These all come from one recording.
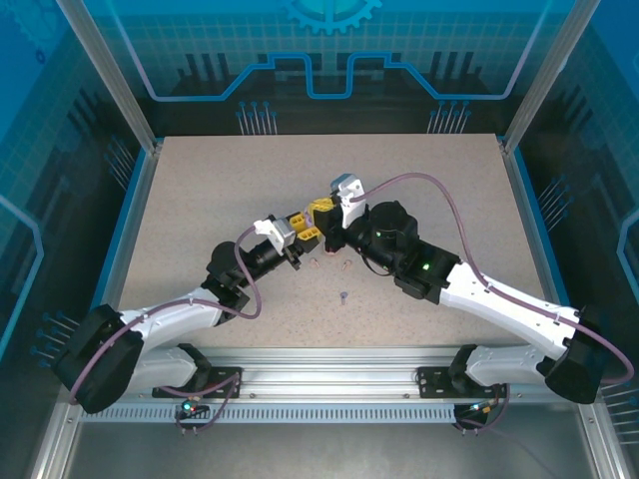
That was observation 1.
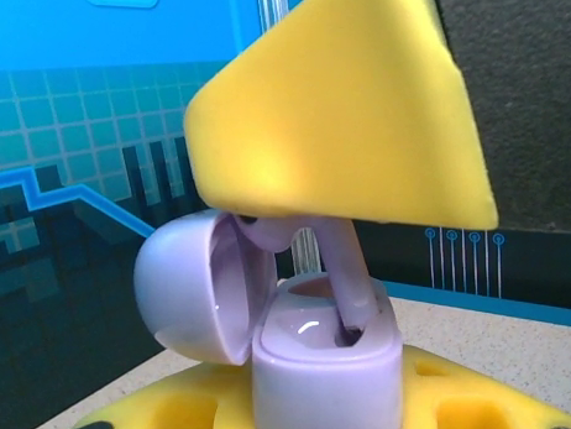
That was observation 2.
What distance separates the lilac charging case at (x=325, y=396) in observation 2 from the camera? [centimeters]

approximately 5.6cm

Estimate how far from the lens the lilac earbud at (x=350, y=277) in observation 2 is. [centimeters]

approximately 6.6cm

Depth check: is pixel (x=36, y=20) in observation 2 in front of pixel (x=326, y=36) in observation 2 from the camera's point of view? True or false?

false

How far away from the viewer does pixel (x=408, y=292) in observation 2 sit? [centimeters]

approximately 80.0cm

